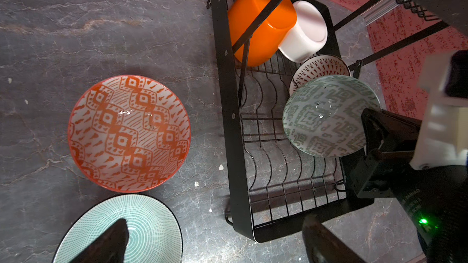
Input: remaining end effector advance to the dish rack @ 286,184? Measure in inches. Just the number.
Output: 7.6
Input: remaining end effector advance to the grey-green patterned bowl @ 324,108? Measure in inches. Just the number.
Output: 8.1
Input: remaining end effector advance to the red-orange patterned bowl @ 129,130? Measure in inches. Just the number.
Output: 5.5
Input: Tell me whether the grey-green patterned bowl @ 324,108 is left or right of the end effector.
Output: right
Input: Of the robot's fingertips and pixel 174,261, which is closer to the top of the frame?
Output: the robot's fingertips
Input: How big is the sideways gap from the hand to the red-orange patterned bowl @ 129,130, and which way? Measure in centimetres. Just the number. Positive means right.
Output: -10.7
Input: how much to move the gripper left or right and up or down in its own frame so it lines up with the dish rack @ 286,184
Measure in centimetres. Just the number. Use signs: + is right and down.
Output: (+13.9, +15.8)
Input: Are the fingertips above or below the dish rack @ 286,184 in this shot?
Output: below
